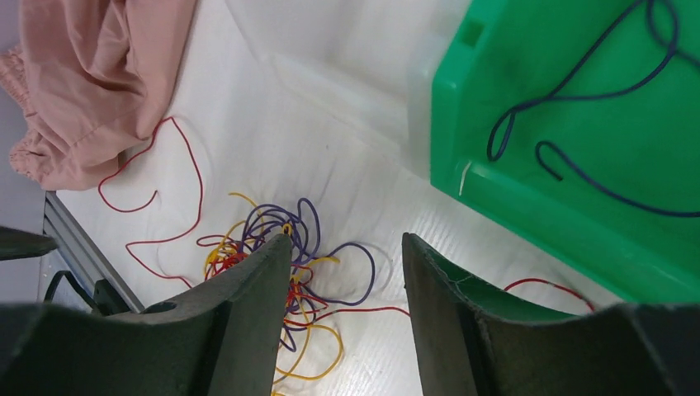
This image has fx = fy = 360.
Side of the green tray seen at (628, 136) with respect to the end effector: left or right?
For the green tray seen at (628, 136), it's right.
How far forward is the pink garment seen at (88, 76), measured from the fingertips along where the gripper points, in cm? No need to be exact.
22cm ahead.
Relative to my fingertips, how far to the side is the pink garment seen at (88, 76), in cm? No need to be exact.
25cm left.
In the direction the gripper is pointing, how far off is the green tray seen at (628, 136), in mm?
Close to 28mm.
